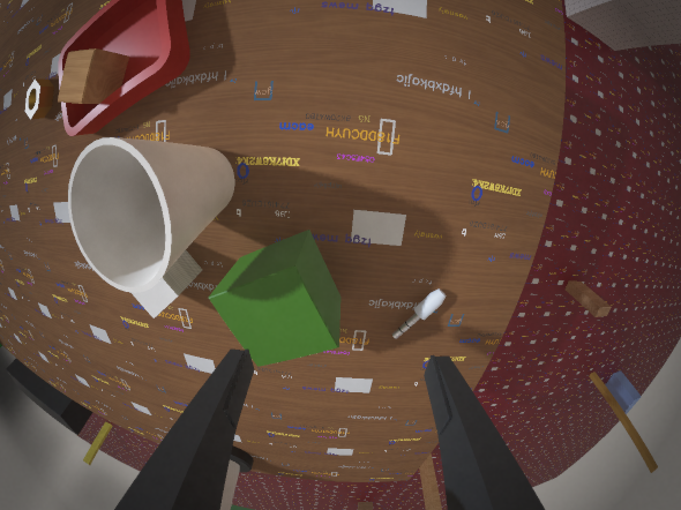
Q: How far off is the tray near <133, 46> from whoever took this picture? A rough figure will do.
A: 13cm
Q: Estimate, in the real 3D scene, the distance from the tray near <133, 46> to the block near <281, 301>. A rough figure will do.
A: 23cm
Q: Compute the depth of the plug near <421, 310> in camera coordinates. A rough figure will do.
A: 20cm
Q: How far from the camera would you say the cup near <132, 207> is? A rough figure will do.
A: 13cm
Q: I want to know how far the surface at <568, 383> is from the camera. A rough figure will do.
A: 131cm
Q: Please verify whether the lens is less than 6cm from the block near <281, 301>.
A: no
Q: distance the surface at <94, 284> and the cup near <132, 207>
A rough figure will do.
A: 19cm
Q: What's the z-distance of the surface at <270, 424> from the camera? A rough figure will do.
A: 30cm
